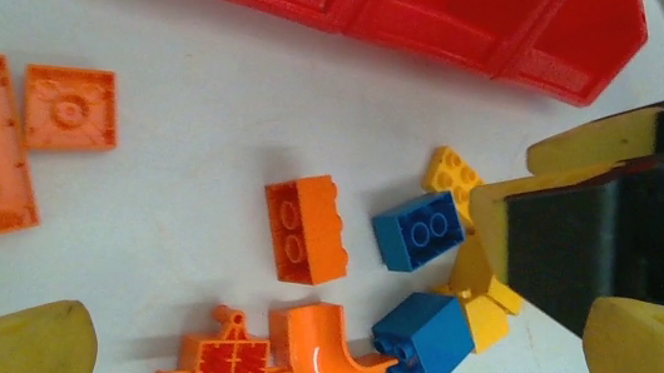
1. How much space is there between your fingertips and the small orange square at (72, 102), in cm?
15.3 centimeters.
